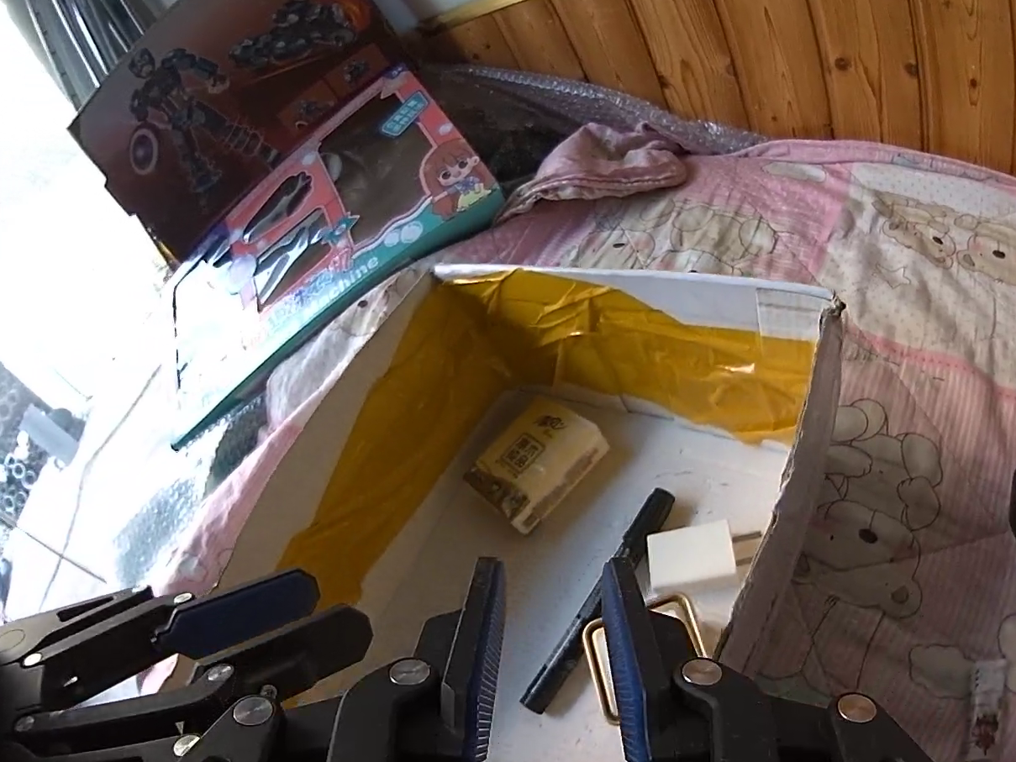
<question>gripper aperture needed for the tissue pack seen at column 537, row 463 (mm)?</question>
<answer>approx. 74 mm</answer>
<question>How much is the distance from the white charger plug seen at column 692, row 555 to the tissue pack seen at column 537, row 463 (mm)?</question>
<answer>approx. 106 mm</answer>
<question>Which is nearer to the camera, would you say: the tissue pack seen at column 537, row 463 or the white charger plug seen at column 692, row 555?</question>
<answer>the white charger plug</answer>
